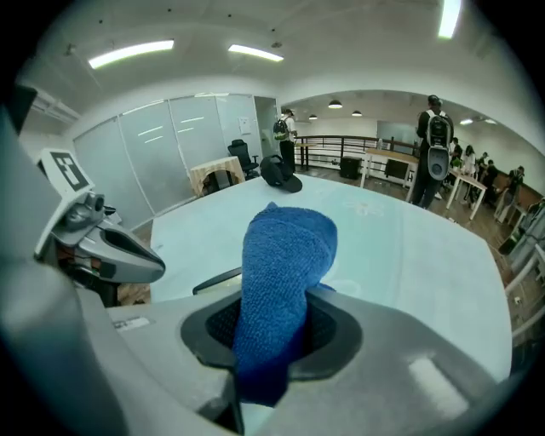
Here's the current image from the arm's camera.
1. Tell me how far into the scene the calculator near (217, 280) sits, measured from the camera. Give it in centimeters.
16.9
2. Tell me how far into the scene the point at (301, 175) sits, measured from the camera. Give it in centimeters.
69.9
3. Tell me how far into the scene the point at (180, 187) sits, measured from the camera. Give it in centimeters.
245.6
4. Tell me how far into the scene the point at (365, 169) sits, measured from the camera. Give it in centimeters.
192.7
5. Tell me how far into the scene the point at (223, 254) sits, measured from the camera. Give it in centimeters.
27.8
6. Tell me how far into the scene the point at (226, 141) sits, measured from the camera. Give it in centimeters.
275.5
